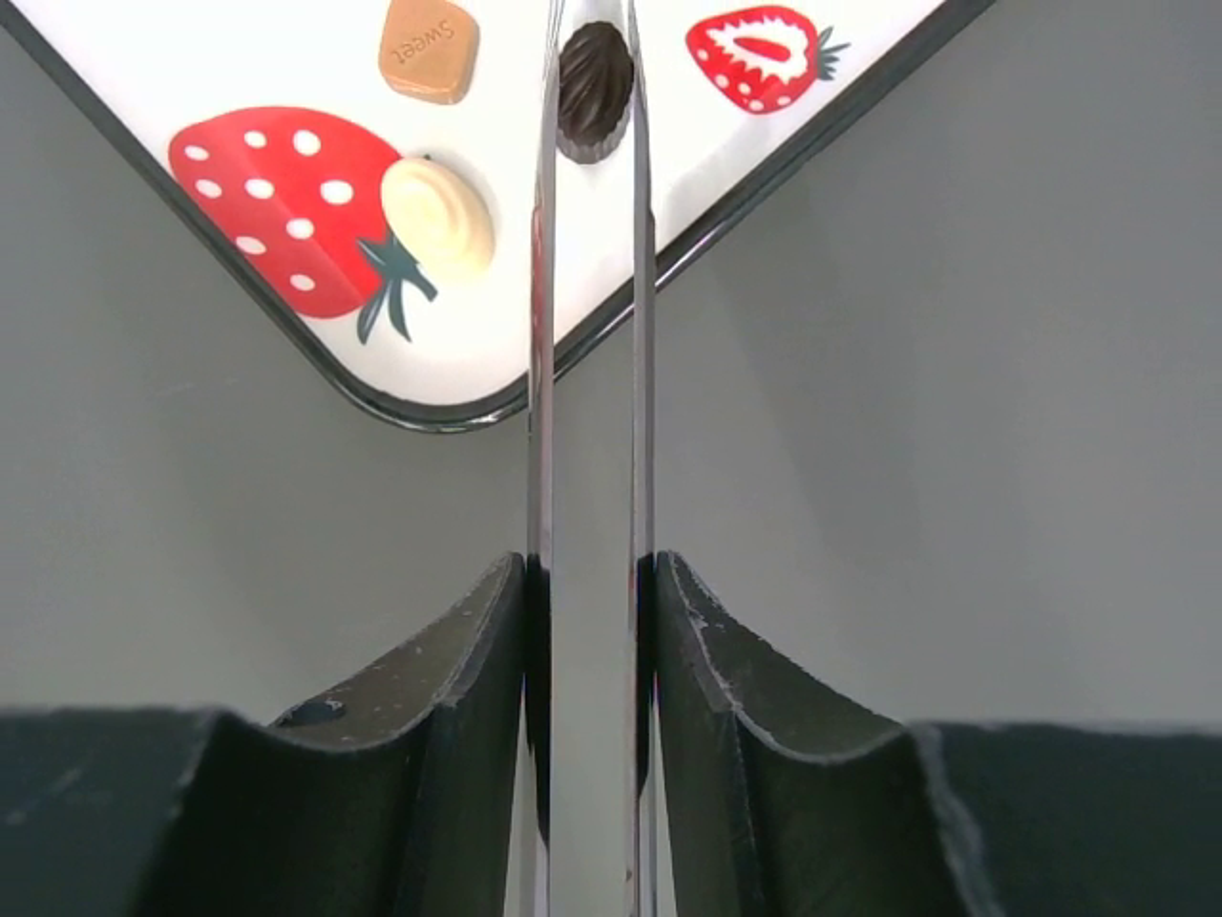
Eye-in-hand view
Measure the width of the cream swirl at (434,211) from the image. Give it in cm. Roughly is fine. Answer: approximately 3 centimetres
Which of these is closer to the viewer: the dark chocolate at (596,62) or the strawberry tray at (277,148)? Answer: the dark chocolate
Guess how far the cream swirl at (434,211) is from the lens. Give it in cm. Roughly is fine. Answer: approximately 22 centimetres
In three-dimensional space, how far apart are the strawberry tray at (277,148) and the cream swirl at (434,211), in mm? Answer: approximately 53 millimetres
